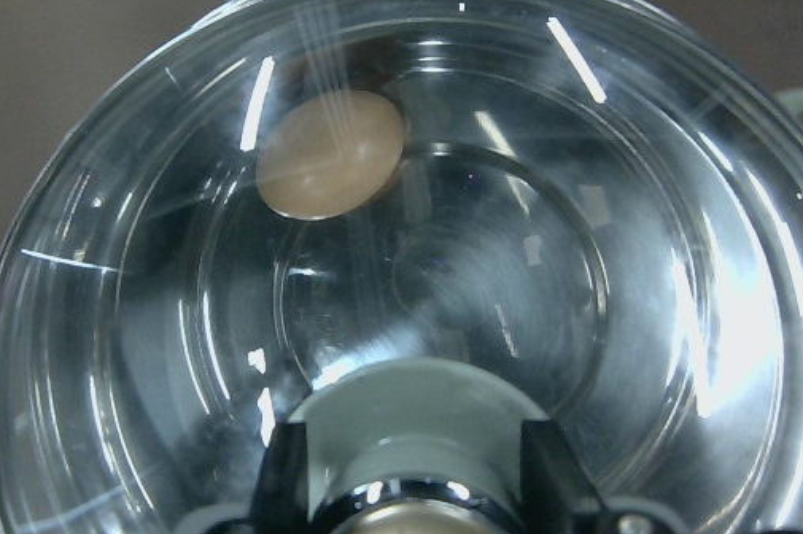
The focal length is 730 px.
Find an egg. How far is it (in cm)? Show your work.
Pixel: (328, 158)
Edge pixels: (260, 190), (402, 119)
Span in pixels = sqrt((402 - 260)^2 + (190 - 119)^2) = 159 px
Physical span ≈ 5.9 cm
Depth = focal length * physical span / span in pixels = 730 * 5.9 / 159 = 27.1 cm
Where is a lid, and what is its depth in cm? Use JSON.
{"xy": [484, 164], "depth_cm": 28.0}
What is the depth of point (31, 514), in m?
0.213
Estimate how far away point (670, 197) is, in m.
0.247
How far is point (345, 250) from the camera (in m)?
0.297
